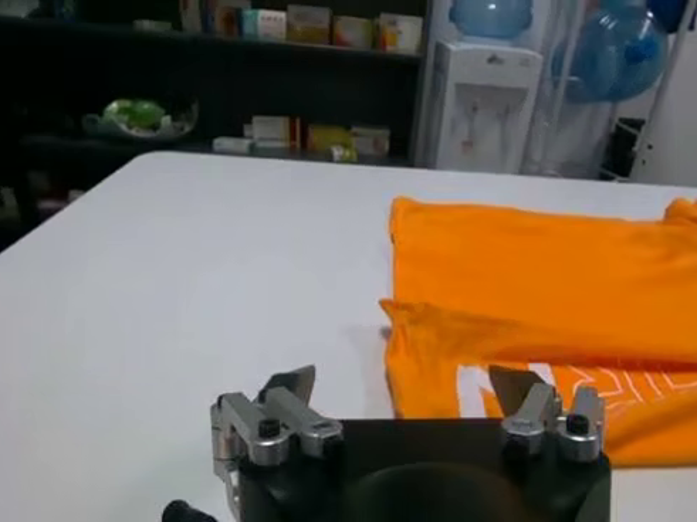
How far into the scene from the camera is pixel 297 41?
155.2cm

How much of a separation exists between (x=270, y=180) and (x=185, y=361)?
12.02 inches

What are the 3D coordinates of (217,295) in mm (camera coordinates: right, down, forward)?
(-91, 24, 335)

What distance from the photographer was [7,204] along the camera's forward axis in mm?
1979

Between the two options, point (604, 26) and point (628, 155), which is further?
point (628, 155)

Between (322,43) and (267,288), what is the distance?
1525 mm

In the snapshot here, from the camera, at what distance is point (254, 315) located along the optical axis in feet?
1.038

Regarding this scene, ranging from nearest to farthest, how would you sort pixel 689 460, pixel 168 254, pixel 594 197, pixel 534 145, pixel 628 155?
1. pixel 689 460
2. pixel 168 254
3. pixel 594 197
4. pixel 628 155
5. pixel 534 145

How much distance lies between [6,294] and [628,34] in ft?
5.427

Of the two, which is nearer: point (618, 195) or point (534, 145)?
point (618, 195)

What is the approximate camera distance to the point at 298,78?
1.812m

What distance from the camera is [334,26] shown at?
165.1cm

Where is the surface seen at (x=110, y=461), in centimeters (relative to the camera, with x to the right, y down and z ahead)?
(-10.6, 9.0, 21.6)

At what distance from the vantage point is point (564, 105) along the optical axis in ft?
5.984

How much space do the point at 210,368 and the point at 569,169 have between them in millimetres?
2005

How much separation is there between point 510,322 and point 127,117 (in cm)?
170.0

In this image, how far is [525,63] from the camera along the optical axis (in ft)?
4.615

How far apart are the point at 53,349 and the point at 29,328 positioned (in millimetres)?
31

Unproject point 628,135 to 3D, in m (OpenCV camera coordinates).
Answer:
(1.064, -0.477, 1.685)

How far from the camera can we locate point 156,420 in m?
0.237

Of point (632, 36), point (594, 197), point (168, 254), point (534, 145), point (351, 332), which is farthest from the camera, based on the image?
point (534, 145)

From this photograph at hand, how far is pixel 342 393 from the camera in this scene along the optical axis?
0.256 metres

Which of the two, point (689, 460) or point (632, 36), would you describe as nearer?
point (689, 460)
